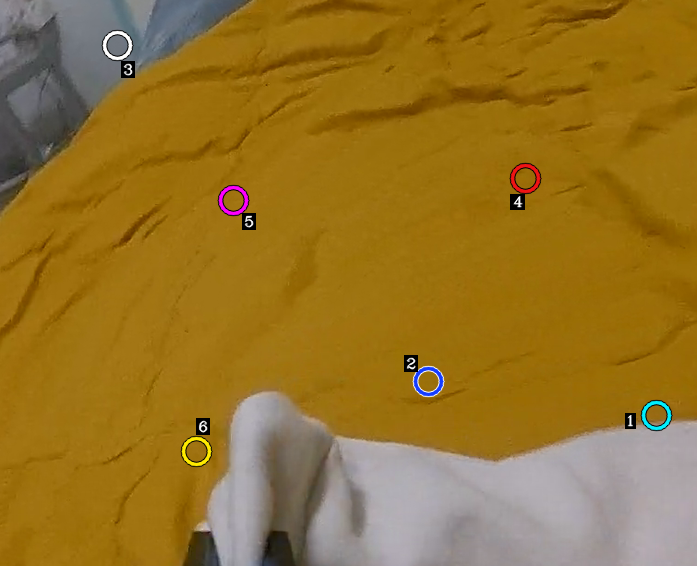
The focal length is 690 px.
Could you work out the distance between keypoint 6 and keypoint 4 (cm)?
Around 33.9 cm, point to point.
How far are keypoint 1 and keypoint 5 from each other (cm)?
Close to 51.2 cm.
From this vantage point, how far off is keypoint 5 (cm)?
Around 72.0 cm.
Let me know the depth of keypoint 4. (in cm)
It's 55.4 cm away.
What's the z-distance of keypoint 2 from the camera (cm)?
It's roughly 39.0 cm from the lens.
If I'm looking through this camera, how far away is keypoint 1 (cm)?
Looks like 31.2 cm.
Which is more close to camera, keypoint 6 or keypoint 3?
It looks like keypoint 6 is nearer.
